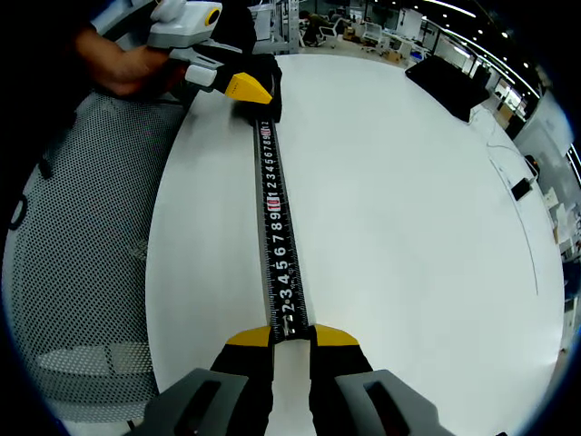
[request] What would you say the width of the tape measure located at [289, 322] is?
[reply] 2.1 centimeters
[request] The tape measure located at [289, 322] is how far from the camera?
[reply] 10.6 centimeters
